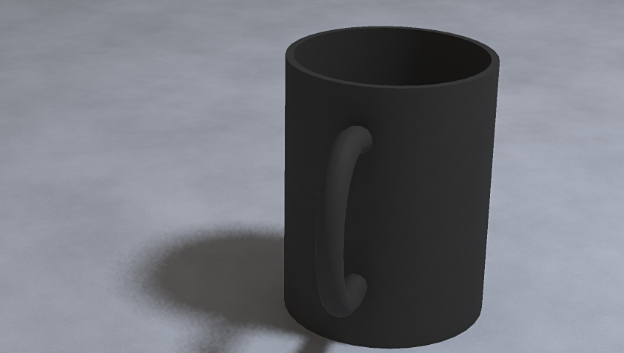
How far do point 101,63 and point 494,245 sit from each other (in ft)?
1.127

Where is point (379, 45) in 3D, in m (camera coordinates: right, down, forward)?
(0.028, -0.054, 0.520)

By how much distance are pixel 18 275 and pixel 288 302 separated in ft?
0.390

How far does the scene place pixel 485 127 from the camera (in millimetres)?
470

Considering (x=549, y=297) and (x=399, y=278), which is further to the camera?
(x=549, y=297)

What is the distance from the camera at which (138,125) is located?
2.330ft

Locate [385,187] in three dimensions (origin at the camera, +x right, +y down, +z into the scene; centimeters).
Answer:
(2.7, 0.4, 45.9)

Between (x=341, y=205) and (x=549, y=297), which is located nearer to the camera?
(x=341, y=205)

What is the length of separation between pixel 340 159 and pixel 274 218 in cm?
16.8

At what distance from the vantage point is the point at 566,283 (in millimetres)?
537

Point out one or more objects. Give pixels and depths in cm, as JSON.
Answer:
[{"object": "mug", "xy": [394, 183], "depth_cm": 45.9}]

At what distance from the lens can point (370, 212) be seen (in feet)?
1.522

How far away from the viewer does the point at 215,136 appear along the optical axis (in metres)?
0.696

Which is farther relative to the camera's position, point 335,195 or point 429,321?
point 429,321

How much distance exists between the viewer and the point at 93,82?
780 millimetres

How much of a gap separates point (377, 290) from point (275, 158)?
203 millimetres

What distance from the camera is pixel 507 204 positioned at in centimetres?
61.5

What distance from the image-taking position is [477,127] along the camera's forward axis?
465 mm
